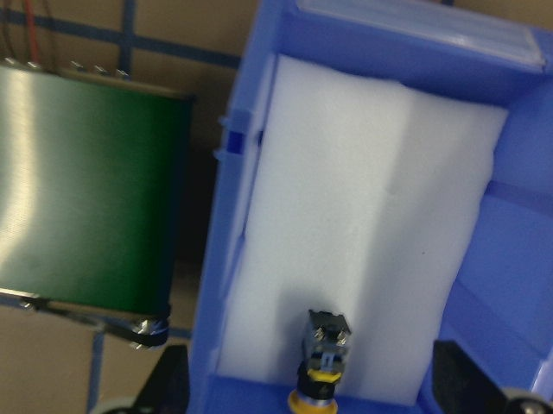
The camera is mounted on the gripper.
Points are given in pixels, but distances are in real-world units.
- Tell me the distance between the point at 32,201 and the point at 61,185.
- 2.3 cm
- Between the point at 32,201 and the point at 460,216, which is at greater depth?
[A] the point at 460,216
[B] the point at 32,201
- A
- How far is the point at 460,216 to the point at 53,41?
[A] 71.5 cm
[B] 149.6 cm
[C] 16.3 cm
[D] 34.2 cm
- D
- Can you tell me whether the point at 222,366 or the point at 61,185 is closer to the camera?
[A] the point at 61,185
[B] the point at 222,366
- A
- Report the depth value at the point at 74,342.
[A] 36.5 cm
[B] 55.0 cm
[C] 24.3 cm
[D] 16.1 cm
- A
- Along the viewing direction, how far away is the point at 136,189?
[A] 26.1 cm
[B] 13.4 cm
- A
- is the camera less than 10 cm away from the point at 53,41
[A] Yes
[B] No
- B
